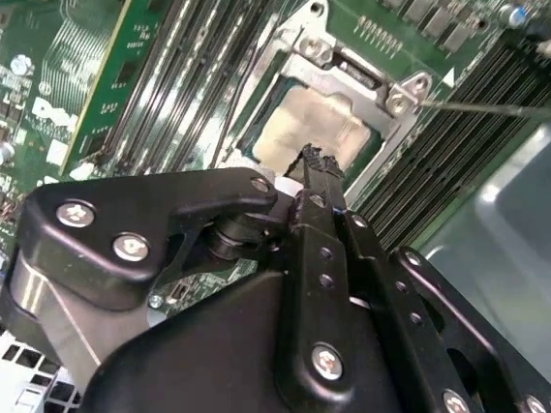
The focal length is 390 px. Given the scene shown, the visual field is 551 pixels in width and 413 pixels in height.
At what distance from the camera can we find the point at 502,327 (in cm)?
15.3

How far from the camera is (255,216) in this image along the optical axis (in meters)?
0.11

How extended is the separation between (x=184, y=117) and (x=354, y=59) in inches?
3.06

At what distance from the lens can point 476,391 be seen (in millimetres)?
89

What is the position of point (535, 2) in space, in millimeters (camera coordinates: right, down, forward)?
(105, -83, 148)

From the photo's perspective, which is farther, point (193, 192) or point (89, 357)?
point (193, 192)

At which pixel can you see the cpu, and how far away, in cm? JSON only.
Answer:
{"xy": [308, 123], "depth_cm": 16.8}

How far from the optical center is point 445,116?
17.2cm

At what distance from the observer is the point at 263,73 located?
0.16 metres

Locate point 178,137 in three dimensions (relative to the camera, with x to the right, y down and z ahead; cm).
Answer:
(-4.4, -3.1, 17.6)

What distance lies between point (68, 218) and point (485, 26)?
6.63 inches

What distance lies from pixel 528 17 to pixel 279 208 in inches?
5.19

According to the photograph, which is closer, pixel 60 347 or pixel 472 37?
pixel 60 347

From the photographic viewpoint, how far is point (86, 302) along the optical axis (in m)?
0.07

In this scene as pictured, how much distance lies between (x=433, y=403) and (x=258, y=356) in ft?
0.10

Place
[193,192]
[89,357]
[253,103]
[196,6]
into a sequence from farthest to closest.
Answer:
[253,103] > [196,6] > [193,192] > [89,357]

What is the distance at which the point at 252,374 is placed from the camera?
2.47 inches

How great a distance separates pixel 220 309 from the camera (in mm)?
71
